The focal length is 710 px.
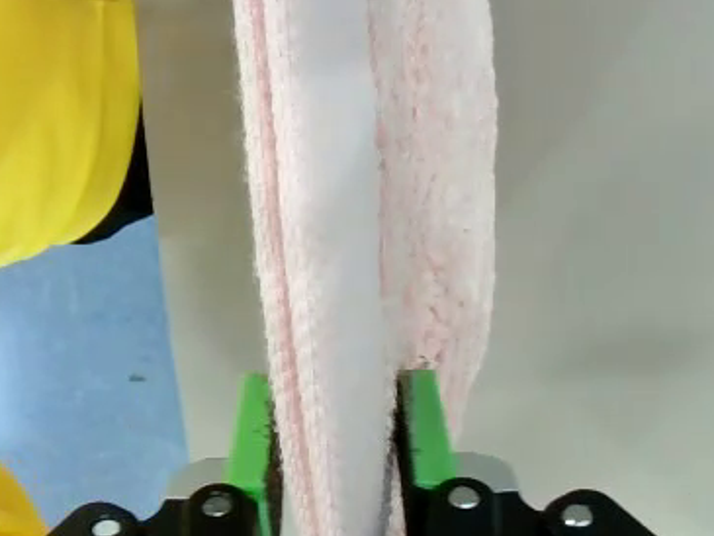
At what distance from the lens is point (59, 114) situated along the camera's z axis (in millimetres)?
478

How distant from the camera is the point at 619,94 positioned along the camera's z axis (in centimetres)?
43.4

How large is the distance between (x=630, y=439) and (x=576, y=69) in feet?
0.883

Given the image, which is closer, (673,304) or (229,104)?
(673,304)

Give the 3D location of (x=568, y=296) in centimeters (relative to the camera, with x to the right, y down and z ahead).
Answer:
(14.6, 2.1, 47.8)

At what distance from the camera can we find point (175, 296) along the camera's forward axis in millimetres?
567

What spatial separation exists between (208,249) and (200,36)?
0.164 meters

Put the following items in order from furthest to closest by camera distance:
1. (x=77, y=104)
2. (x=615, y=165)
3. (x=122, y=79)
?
(x=122, y=79) > (x=77, y=104) > (x=615, y=165)

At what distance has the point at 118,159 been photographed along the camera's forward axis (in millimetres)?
572

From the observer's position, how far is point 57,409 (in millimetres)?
1802

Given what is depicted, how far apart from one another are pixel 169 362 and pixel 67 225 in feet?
3.735

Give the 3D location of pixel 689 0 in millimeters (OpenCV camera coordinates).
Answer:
(218, -171, 405)

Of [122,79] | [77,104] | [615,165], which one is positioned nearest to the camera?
[615,165]

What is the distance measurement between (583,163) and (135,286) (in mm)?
1347

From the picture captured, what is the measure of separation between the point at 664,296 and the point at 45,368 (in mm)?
1700

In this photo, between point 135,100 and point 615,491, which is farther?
point 135,100

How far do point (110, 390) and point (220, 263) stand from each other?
1327 mm

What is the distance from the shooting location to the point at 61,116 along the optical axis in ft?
1.580

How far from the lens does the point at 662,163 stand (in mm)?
438

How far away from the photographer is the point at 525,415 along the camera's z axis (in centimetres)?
50.9

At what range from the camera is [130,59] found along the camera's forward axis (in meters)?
0.545

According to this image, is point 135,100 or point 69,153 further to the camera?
point 135,100

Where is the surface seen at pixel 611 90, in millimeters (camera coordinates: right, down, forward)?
(167, -114, 435)
